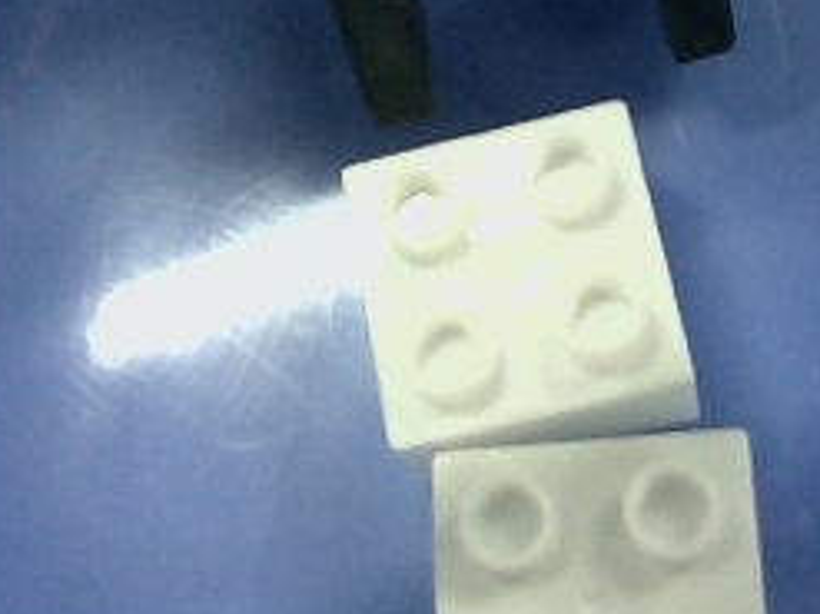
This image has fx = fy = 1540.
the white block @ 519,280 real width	0.030 m
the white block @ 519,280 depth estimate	0.156 m
